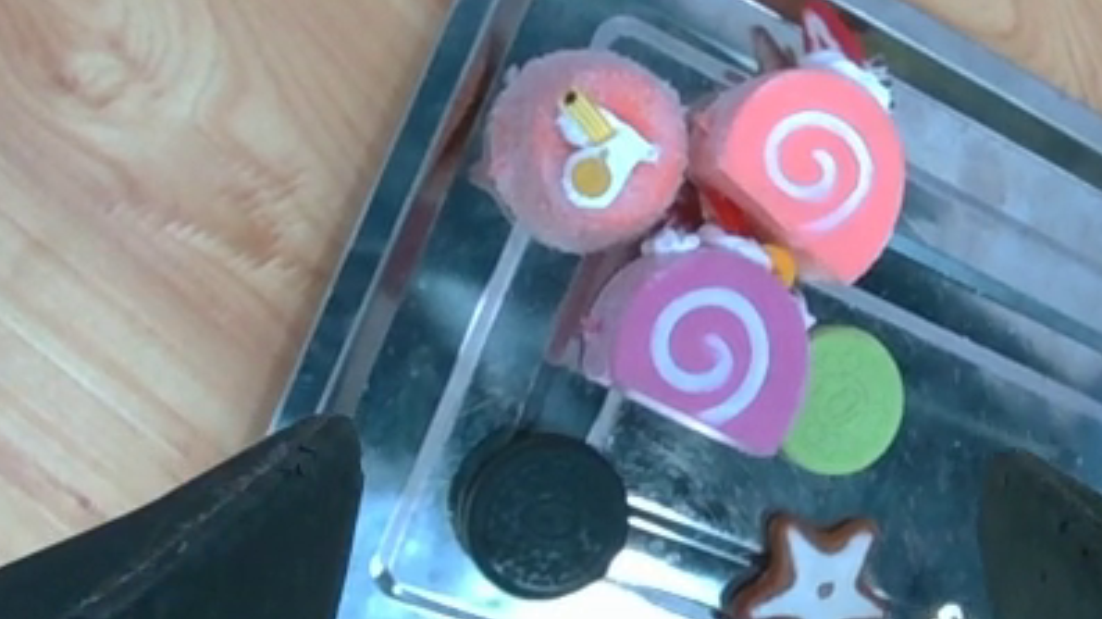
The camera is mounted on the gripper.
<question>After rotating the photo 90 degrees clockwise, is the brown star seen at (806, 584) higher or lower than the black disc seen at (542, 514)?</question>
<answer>lower</answer>
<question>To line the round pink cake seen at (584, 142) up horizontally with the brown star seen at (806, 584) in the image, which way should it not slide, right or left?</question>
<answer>left</answer>
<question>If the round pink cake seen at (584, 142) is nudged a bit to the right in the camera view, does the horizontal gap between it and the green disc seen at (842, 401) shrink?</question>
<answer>yes</answer>
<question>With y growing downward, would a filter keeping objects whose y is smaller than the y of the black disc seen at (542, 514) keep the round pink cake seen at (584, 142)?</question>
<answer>yes</answer>
